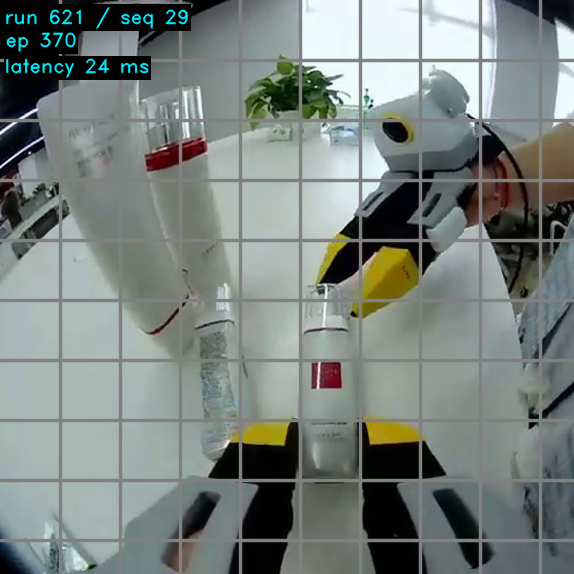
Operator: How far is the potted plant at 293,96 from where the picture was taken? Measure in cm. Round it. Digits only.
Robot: 69
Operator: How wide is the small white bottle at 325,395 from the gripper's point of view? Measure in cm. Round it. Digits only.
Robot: 3
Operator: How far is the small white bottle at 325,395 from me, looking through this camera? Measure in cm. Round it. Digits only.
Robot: 11
